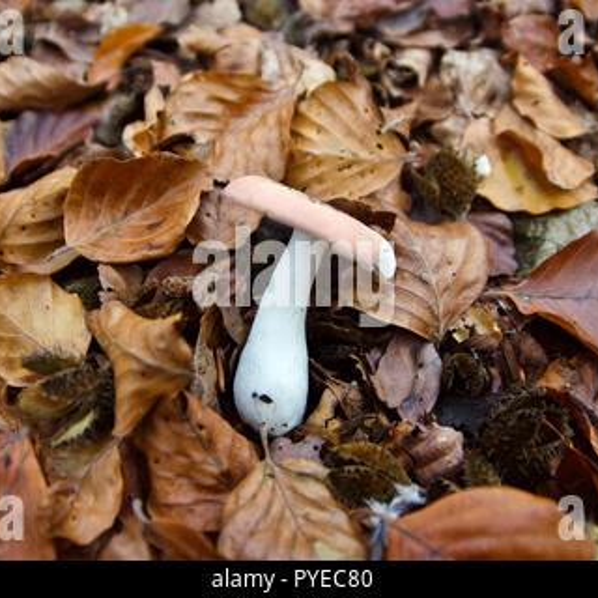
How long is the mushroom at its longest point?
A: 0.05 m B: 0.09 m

B: 0.09 m

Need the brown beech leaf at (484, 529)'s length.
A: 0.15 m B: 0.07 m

B: 0.07 m

